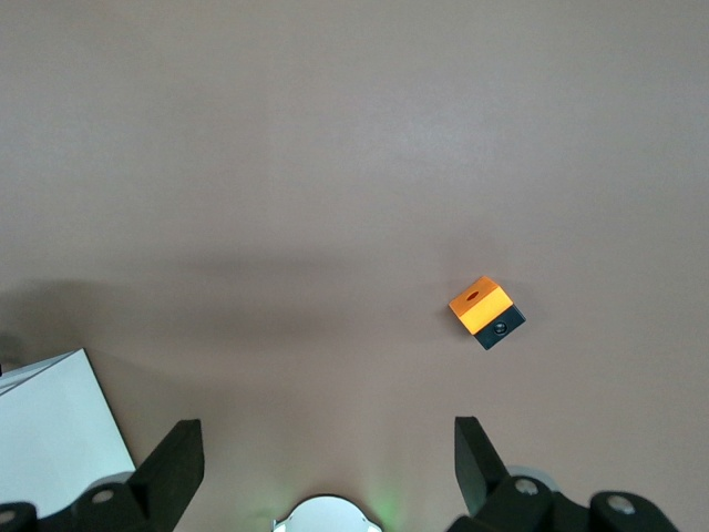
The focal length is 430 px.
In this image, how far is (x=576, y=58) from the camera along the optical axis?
60.0 centimetres

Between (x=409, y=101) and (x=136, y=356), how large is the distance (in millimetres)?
579

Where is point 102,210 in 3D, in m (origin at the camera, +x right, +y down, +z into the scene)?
(-0.385, -0.087, 0.644)

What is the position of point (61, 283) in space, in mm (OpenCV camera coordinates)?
(-463, 24, 665)

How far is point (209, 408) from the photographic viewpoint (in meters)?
0.70

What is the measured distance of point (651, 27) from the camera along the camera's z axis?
591 millimetres

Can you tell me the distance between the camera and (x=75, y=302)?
26.37 inches

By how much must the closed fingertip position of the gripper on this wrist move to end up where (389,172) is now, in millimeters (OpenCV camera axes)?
(58, -200, 468)

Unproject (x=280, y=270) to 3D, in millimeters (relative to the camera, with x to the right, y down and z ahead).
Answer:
(-117, 5, 660)

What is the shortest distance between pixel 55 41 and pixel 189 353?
1.607 ft

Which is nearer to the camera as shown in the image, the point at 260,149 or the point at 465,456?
the point at 465,456

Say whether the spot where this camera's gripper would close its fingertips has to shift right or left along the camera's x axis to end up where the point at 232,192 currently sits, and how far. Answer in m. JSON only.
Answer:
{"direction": "left", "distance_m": 0.176}

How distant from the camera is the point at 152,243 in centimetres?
65.3

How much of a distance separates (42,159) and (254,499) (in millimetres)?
641

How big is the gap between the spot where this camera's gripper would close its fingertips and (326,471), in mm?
632

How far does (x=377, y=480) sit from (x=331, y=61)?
0.67 metres

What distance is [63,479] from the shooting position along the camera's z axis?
22.54 inches

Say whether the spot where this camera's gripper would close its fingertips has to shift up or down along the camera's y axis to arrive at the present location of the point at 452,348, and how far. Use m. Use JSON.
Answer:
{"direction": "down", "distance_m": 0.069}

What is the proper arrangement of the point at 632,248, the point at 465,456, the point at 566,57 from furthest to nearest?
the point at 632,248 → the point at 566,57 → the point at 465,456

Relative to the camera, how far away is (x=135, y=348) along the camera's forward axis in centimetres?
68.4

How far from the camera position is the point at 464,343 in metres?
0.68

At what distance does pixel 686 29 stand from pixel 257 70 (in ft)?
1.97

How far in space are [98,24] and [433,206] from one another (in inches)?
21.30

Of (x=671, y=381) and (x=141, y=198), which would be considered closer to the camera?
(x=141, y=198)

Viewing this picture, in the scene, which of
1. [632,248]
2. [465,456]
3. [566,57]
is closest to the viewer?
[465,456]

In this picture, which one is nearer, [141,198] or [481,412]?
[141,198]

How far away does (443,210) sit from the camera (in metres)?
0.64
